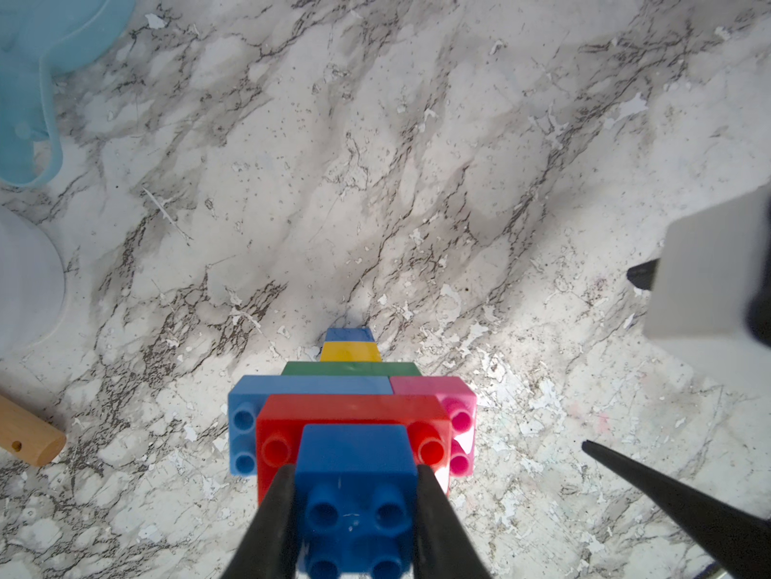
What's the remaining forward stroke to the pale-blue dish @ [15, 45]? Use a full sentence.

The approach-axis offset between the TCP and the pale-blue dish @ [15, 45] is 7 inches.

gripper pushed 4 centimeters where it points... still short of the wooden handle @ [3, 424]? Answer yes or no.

yes

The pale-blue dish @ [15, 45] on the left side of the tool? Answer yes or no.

yes

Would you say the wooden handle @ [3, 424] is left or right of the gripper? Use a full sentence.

Relative to my fingers, the wooden handle @ [3, 424] is on my left.

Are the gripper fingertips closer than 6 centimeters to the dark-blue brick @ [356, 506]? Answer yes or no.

yes

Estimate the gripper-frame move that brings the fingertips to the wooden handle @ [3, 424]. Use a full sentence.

Using the gripper's own axes, the move from the fingertips to the wooden handle @ [3, 424] is 9 inches to the left, 3 inches down and 4 inches forward.

